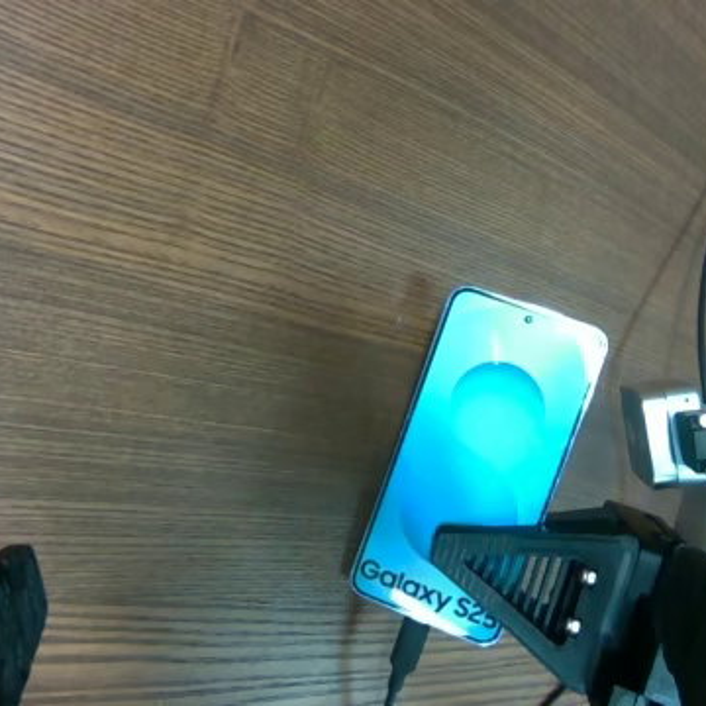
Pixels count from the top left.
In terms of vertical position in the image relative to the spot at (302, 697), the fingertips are further up.
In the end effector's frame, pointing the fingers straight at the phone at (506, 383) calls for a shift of 6.6 cm to the right and 6.2 cm down.
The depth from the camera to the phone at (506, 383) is 27.9 cm.
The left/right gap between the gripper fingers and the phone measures 6.6 cm to the right.
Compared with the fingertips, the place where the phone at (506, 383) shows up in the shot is higher.
